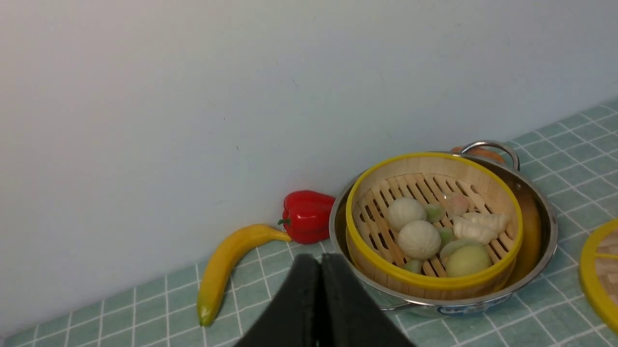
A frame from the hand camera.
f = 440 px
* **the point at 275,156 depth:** 624 mm
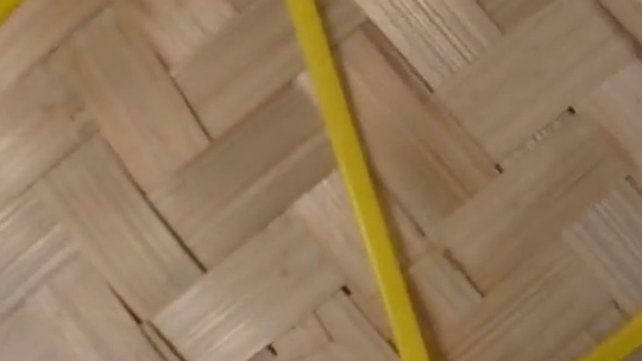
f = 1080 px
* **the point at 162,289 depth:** 178 mm
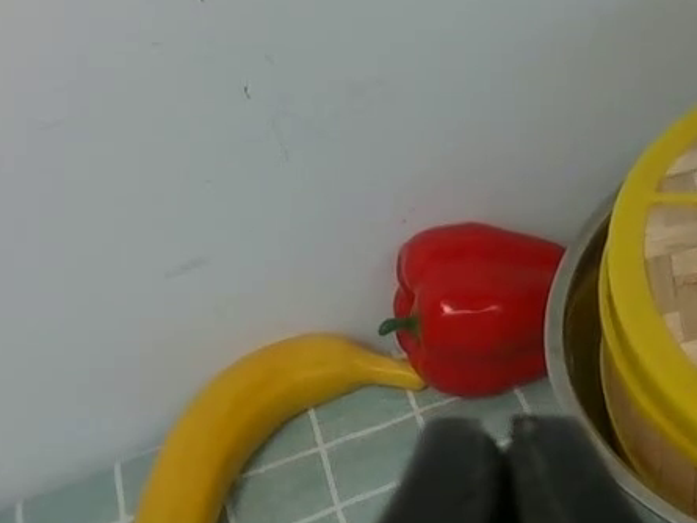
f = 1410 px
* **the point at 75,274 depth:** 631 mm
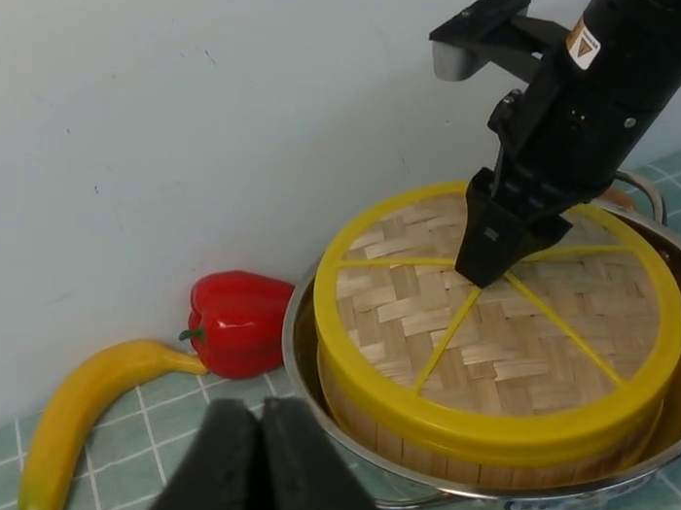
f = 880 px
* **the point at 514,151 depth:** 459 mm
